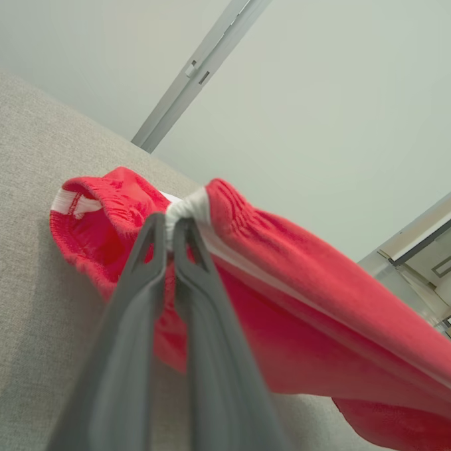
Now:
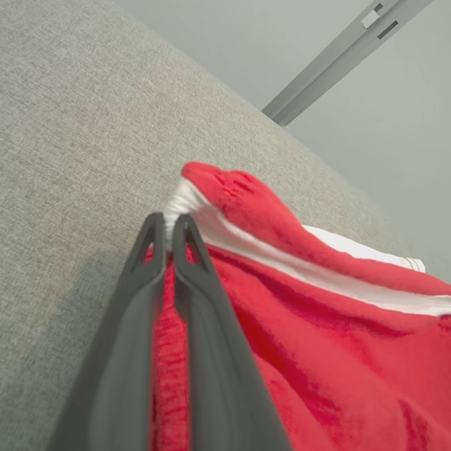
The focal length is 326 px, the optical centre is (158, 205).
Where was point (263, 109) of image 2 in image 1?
[130, 141]
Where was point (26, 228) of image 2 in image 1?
out of view
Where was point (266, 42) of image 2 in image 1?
[122, 90]
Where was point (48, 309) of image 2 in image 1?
out of view
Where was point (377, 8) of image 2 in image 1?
[193, 63]
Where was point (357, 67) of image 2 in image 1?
[189, 104]
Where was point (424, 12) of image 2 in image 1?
[223, 64]
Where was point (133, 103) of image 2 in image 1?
[19, 121]
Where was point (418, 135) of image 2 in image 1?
[243, 149]
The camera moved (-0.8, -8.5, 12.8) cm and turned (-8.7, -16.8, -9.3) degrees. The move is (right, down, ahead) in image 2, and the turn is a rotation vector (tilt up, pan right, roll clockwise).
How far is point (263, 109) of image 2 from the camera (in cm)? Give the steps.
Same point in image 1: (130, 141)
Lens distortion: small
Without the rotation = (130, 141) rotated by (8.7, 16.8, 9.3) degrees = (243, 89)
Parallax in x = 243 - 263 = -20 px
Pixels from centre = 243 - 158 = 85 px
Depth = (focal length * move right - pixels from centre * move ahead) / parallax = (326 * (-0.8) - 85 * 12.8) / (-20) = (-260.8 - 1088) / (-20) = -1348.8 / (-20) = 67.4 cm
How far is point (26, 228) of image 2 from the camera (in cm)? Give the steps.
Same point in image 1: out of view, so can't triangulate
Estimated depth ≈ 13.2 cm
